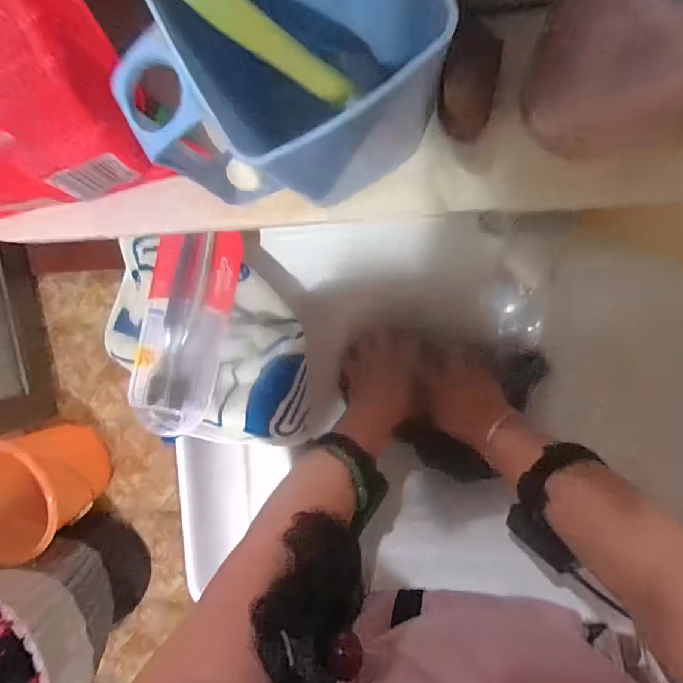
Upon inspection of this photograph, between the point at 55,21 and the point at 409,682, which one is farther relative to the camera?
the point at 409,682

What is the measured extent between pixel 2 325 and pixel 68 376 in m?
0.257

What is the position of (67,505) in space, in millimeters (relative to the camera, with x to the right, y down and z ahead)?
(-896, 535, 1453)

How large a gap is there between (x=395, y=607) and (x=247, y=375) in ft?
0.859

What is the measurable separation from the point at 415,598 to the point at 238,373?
0.279 m

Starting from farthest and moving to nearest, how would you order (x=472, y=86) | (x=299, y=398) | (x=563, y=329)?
1. (x=563, y=329)
2. (x=299, y=398)
3. (x=472, y=86)

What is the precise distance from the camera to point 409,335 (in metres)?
0.572

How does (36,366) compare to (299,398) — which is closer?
(299,398)

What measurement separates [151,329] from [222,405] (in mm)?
103

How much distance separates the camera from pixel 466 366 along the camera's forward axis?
552mm

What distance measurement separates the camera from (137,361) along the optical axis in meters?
0.438

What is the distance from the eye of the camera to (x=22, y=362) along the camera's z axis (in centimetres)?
133.6

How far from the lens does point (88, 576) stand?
116.1cm

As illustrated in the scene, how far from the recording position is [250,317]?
44.6cm

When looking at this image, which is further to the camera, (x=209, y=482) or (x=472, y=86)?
(x=209, y=482)

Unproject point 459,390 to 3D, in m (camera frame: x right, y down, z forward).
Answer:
(0.147, 0.062, 0.558)

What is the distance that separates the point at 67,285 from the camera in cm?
149.1

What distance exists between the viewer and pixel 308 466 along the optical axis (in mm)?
408

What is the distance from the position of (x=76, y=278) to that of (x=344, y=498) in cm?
148.1

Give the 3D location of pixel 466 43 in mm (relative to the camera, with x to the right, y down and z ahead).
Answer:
(55, -132, 196)

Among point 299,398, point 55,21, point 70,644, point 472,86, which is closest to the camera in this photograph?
point 55,21

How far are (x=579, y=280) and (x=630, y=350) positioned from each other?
0.096 meters

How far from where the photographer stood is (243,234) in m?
0.447
